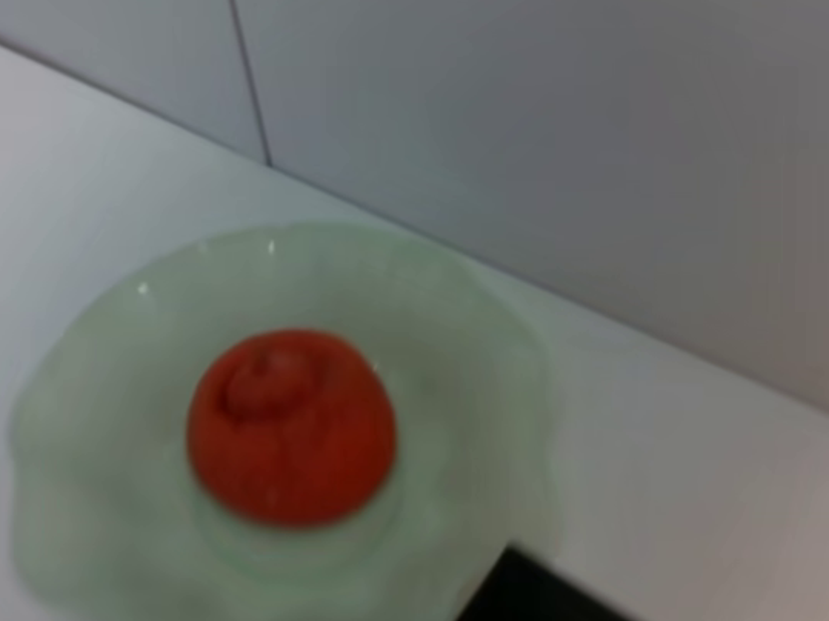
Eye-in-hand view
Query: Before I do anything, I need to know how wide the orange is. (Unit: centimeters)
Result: 8.5 cm or so.
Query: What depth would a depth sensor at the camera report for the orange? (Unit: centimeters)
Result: 36.3 cm from the camera.
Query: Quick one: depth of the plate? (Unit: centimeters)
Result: Estimated at 38.6 cm.
